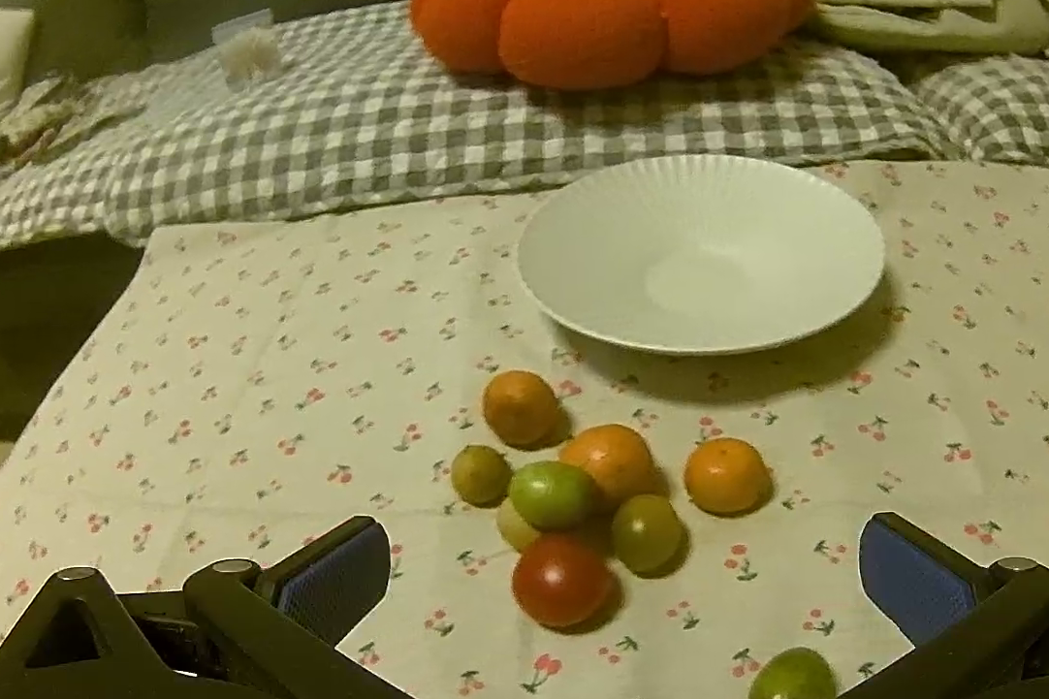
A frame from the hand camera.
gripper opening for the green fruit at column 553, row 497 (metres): 0.036
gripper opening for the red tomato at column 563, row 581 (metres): 0.036
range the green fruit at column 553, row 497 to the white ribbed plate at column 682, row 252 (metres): 0.227
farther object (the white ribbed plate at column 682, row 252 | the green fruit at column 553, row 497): white ribbed plate
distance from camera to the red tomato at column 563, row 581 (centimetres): 26.2
